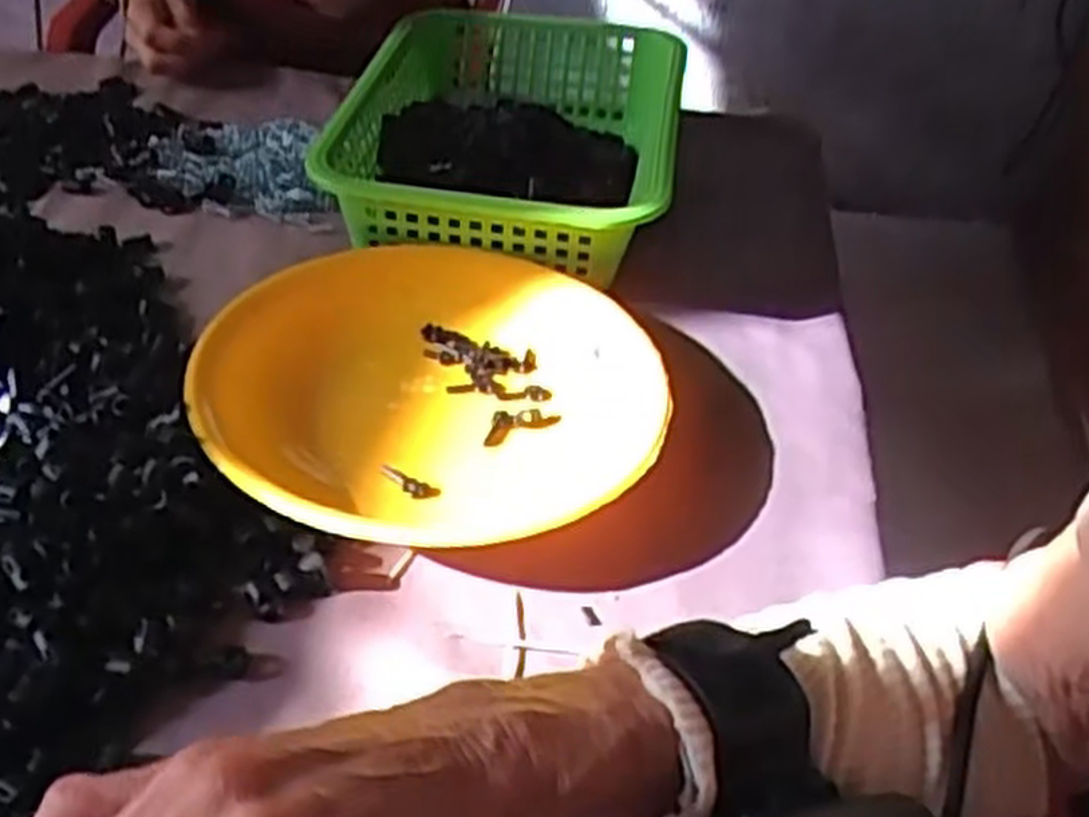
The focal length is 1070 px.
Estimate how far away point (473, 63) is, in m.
0.710
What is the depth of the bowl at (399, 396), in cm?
57.0
